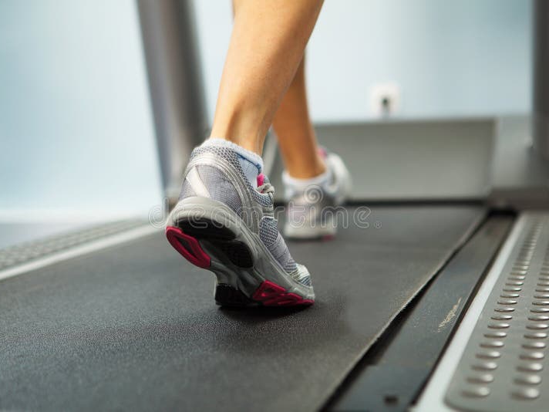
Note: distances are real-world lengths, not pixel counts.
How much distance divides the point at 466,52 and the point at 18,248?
1729 mm

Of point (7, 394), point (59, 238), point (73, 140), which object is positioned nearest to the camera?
point (7, 394)

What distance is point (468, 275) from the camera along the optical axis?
113 cm

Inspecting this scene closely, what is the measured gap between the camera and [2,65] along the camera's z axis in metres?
3.10

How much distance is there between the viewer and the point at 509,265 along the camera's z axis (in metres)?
1.18

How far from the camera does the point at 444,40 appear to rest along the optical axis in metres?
2.35

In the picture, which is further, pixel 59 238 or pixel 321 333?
pixel 59 238

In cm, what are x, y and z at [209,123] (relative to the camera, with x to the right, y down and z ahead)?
(-26, -32, 239)

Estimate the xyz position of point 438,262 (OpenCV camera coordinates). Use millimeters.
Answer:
(333, 115, 1244)

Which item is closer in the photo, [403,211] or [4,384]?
[4,384]

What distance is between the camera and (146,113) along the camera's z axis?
114 inches

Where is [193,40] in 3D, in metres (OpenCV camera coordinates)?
(-0.31, -0.63, 2.30)

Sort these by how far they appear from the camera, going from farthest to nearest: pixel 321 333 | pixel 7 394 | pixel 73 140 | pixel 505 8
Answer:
1. pixel 73 140
2. pixel 505 8
3. pixel 321 333
4. pixel 7 394

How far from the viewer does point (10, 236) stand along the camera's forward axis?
3006 mm

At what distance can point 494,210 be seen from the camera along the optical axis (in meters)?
1.87

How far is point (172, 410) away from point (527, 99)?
2.07 m

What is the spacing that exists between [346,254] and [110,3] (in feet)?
6.61

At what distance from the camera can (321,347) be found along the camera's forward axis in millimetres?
784

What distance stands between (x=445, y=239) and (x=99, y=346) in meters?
0.93

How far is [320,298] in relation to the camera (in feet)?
3.36

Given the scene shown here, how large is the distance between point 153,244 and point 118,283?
41 cm

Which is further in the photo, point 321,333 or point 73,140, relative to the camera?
point 73,140

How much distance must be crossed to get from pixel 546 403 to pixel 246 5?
652 mm
